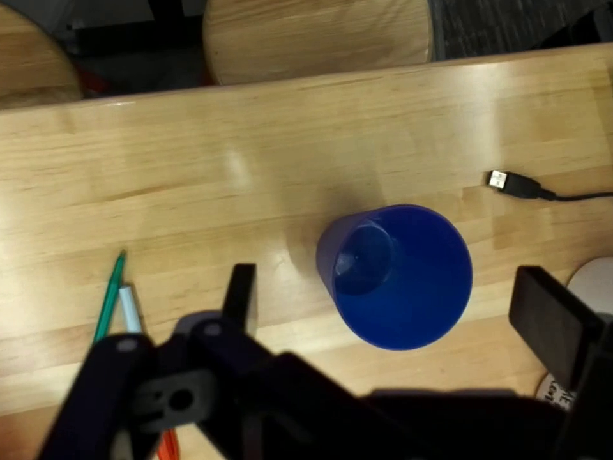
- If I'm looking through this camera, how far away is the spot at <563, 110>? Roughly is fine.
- 37 centimetres or so.
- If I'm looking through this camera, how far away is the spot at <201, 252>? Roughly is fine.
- 33 centimetres or so.
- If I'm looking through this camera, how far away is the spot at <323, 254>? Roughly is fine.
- 31 centimetres or so.
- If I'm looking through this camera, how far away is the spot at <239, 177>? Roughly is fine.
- 34 centimetres or so.
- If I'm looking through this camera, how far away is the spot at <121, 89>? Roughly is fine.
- 123 centimetres or so.
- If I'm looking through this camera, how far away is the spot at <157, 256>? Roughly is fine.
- 33 centimetres or so.
